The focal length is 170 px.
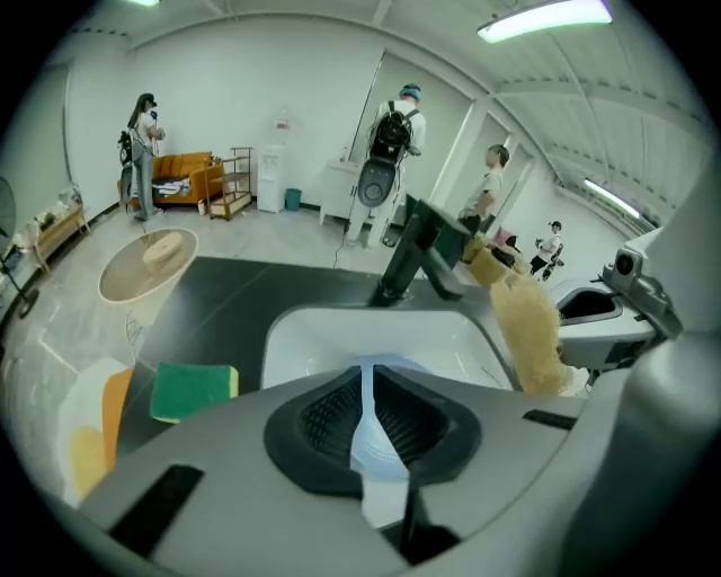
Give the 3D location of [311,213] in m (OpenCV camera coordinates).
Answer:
(-0.727, -1.045, 2.260)

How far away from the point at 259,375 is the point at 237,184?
2.76 meters

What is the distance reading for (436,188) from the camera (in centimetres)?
253.7

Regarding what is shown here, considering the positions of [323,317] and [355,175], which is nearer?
[323,317]

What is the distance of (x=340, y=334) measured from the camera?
309 mm

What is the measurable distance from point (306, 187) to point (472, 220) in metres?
2.14

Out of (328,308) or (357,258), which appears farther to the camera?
(357,258)

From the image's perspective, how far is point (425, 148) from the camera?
2.08 m

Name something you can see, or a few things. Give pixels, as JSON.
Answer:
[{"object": "sponge", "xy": [192, 392]}]

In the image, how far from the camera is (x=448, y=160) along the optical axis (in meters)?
2.22

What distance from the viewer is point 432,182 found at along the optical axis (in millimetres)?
2479

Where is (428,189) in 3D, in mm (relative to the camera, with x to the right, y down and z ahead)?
(1132, -1660, 2574)

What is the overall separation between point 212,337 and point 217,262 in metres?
0.16

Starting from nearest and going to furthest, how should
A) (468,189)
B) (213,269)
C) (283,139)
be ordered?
(213,269)
(283,139)
(468,189)

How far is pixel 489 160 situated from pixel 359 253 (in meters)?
1.65

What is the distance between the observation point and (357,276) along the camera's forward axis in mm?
342

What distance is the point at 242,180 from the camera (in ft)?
5.94

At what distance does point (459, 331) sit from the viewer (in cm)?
37.8
